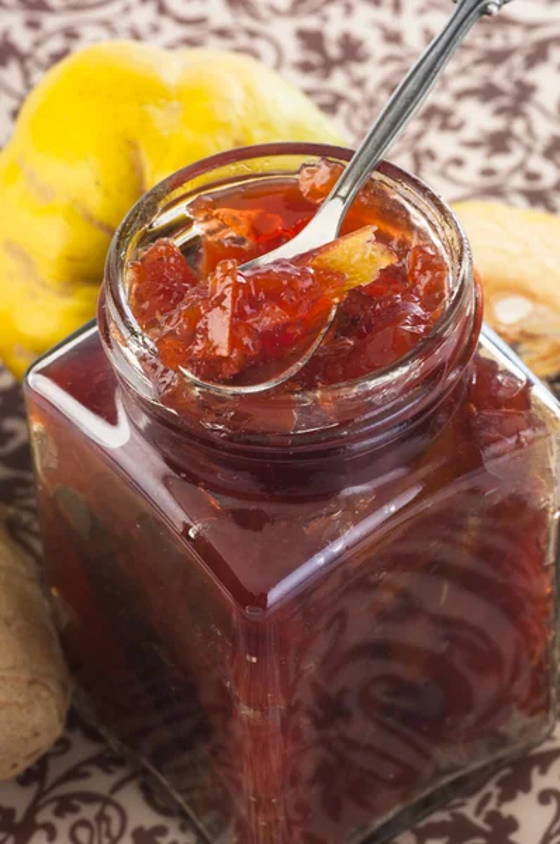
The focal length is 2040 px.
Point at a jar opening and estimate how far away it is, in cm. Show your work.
Pixel: (303, 403)
Edge pixels: (109, 267), (474, 338)
Apparent size = √((474 − 109)² + (338 − 267)²) = 372 px
True size ≈ 5.7 cm
Depth = focal length × true size / apparent size = 2040 × 5.7 / 372 = 31.3 cm
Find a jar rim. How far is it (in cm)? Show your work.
Pixel: (284, 151)
Edge pixels: (113, 244), (470, 277)
Apparent size = √((470 − 113)² + (277 − 244)²) = 359 px
True size ≈ 5.7 cm
Depth = focal length × true size / apparent size = 2040 × 5.7 / 359 = 32.4 cm
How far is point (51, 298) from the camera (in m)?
0.41
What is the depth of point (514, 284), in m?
0.41
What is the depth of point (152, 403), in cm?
31.2
